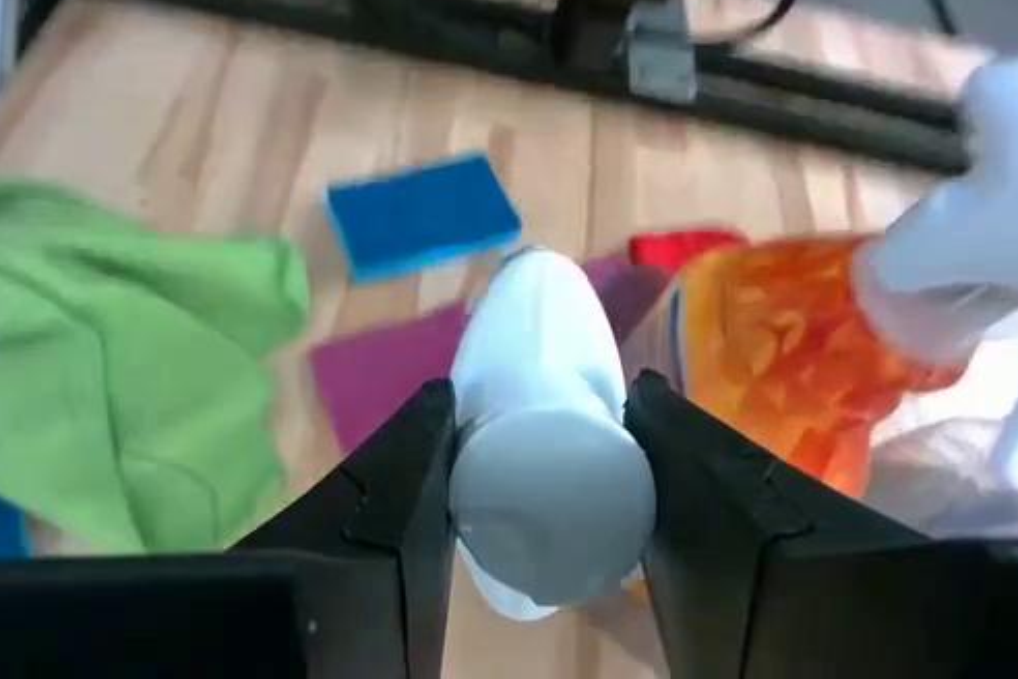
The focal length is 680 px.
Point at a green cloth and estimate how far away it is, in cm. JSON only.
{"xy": [100, 419], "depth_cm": 30.1}
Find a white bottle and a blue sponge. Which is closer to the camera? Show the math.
White bottle: at (551, 468), depth: about 8.3 cm
Blue sponge: at (427, 216), depth: about 40.0 cm
Compare the depths: 8.3 < 40.0
Closer: white bottle
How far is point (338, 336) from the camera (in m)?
0.36
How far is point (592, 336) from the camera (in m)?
0.11
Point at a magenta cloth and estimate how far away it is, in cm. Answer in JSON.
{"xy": [375, 365], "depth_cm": 35.9}
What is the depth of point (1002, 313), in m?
0.14
